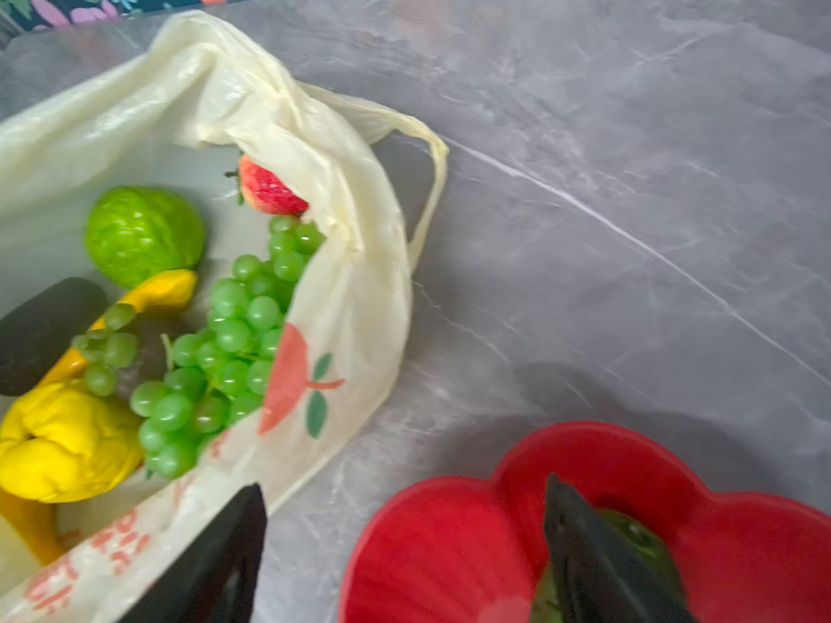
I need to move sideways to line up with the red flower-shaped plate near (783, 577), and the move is 15.3cm right.
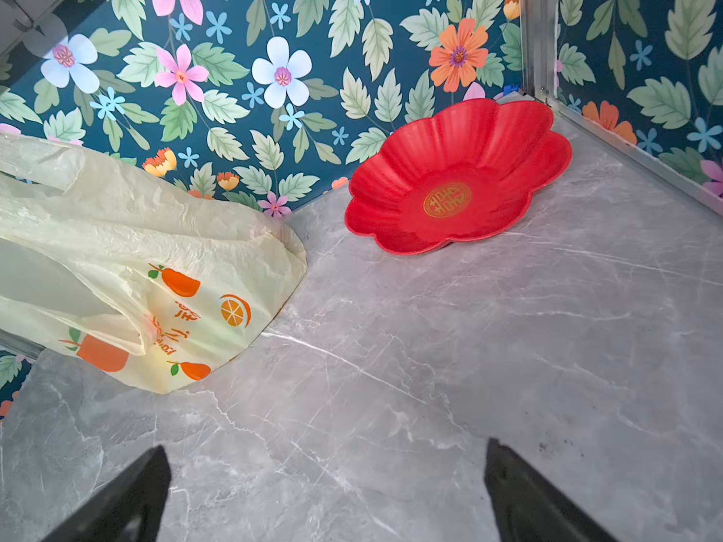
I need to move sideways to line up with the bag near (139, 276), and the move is 19.1cm left.
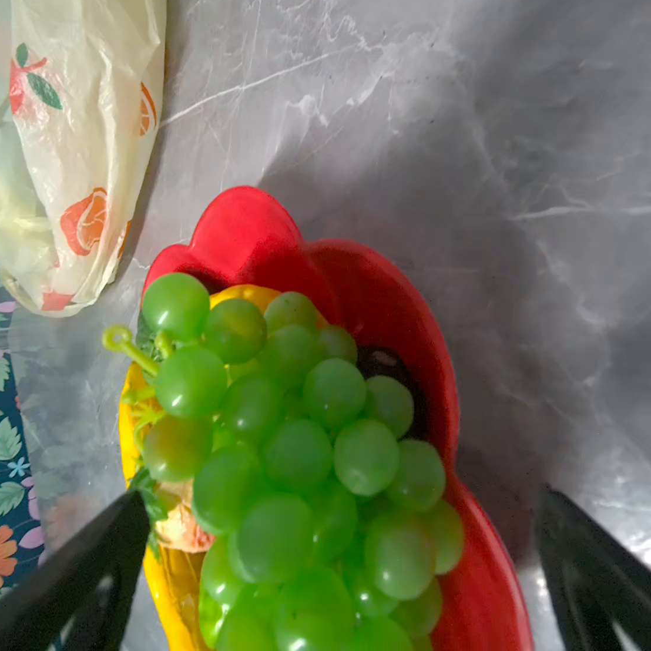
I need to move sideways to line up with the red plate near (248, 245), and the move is 4.0cm left.
